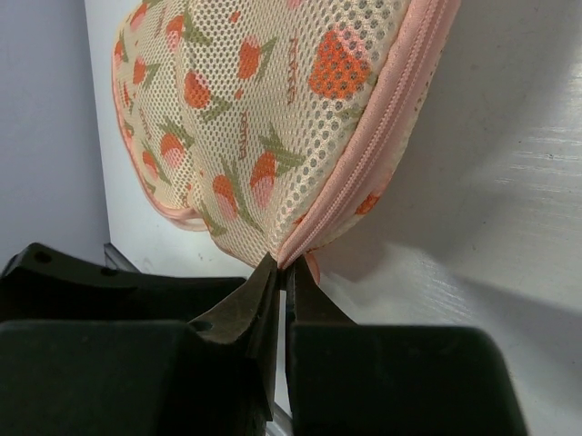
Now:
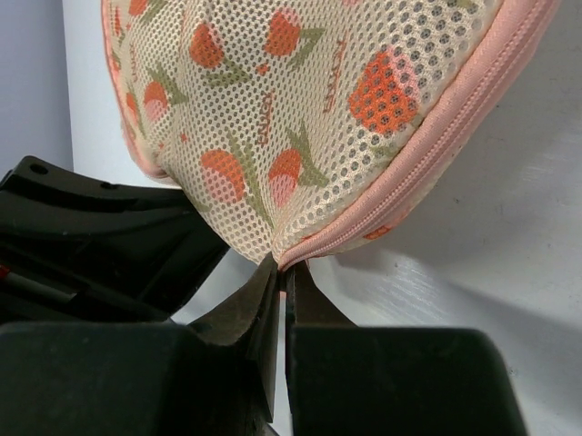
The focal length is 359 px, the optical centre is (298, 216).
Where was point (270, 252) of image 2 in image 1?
moved
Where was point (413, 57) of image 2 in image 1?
moved
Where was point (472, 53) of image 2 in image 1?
moved
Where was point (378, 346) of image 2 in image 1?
on the gripper
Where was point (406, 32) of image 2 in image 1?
moved
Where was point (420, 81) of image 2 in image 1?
moved
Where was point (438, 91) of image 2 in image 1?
moved
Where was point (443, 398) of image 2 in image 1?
on the gripper
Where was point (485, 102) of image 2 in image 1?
moved
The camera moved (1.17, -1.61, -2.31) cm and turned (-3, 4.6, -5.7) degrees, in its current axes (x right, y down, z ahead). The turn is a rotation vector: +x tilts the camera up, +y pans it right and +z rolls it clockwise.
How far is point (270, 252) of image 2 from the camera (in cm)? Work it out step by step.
Same point in image 1: it moved, so can't triangulate
Depth by eye ~ 14.2 cm
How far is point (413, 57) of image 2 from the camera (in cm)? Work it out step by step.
Same point in image 1: it moved, so can't triangulate
Depth by eye ~ 9.1 cm
